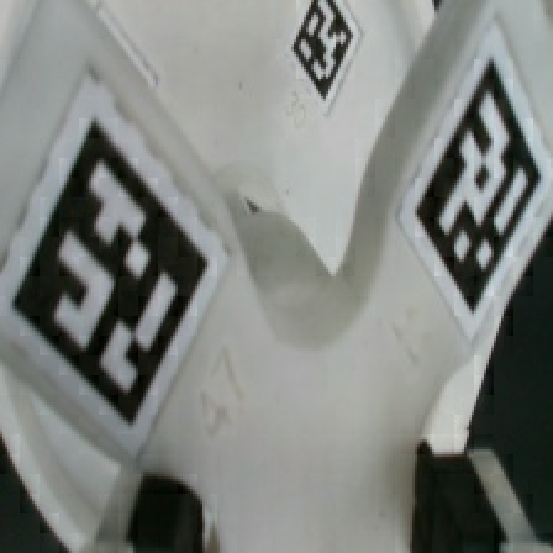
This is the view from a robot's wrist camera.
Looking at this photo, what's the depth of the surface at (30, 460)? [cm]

~17.5 cm

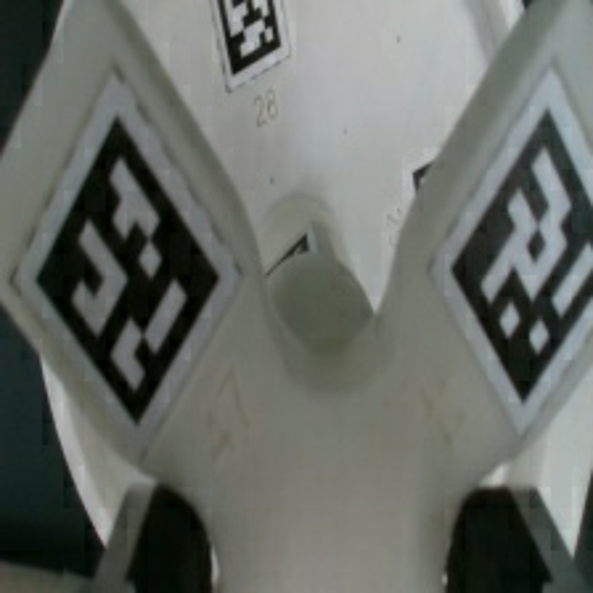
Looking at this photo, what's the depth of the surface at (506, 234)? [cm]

~6.0 cm

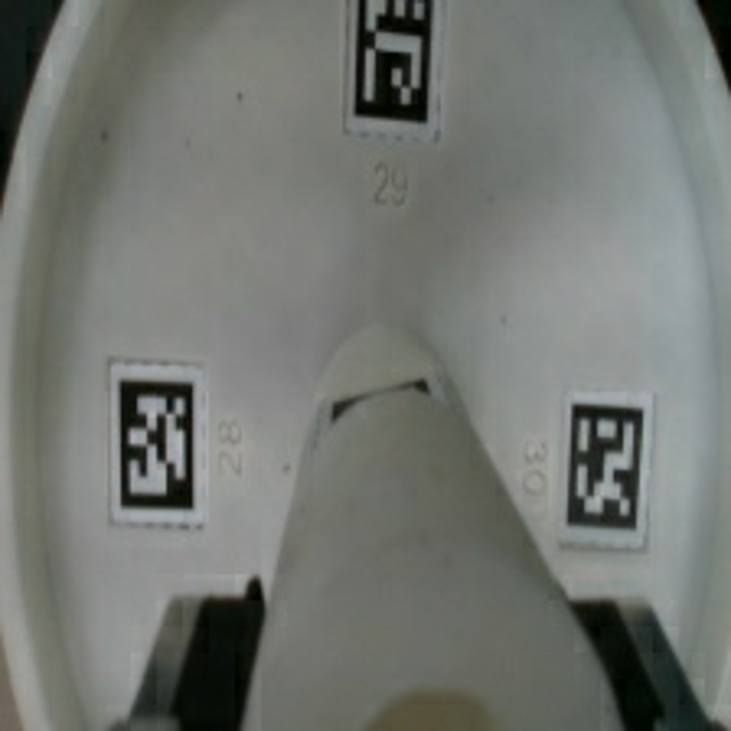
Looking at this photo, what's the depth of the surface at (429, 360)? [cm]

~13.3 cm

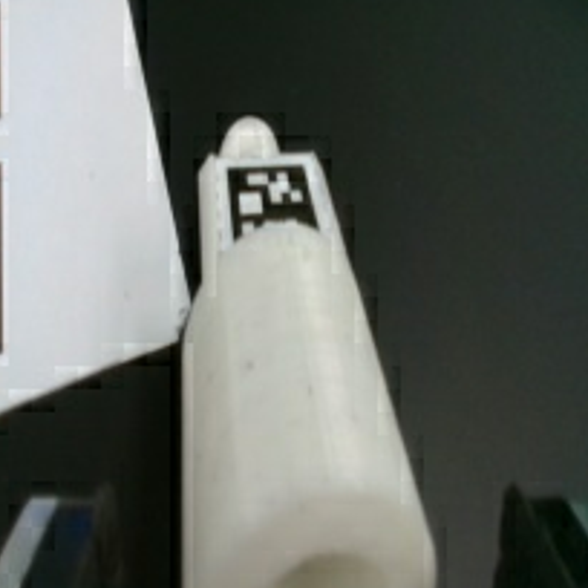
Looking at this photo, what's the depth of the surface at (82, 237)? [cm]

~14.1 cm

